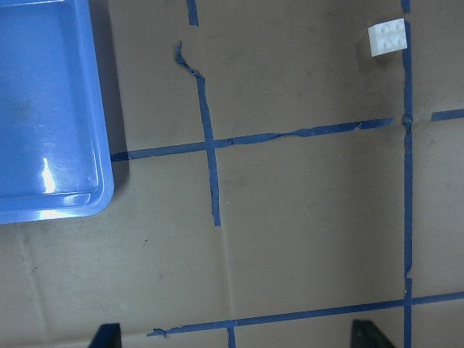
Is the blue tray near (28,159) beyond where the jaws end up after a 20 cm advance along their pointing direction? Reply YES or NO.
YES.

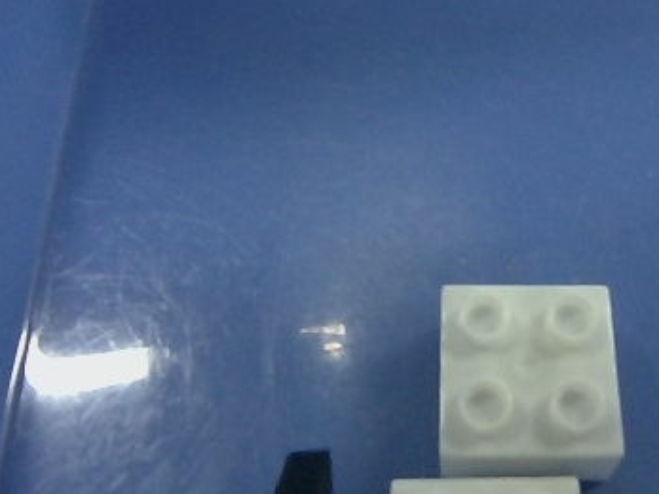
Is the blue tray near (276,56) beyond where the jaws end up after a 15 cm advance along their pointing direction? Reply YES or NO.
NO.

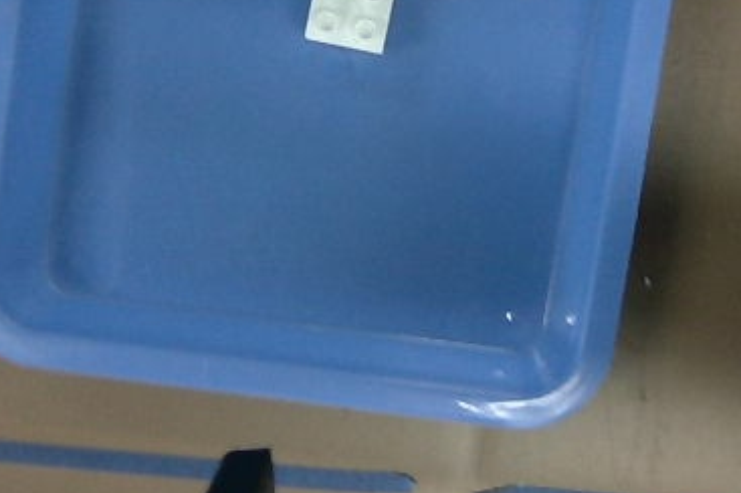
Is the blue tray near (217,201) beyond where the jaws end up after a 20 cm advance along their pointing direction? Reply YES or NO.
YES.

